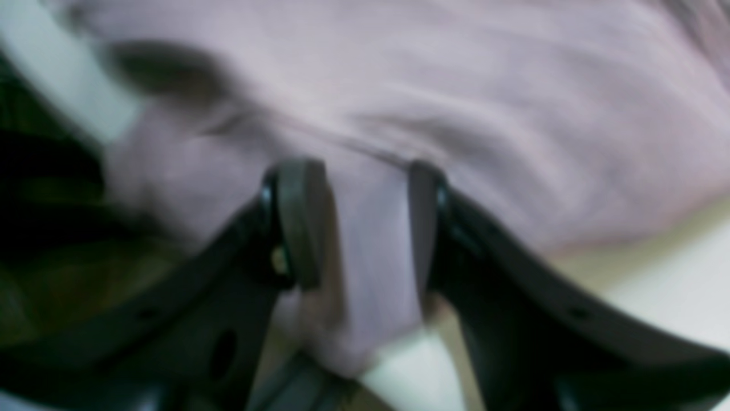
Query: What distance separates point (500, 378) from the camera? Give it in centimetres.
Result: 7.1 centimetres.
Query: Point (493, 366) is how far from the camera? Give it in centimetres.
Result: 7.4 centimetres, roughly.
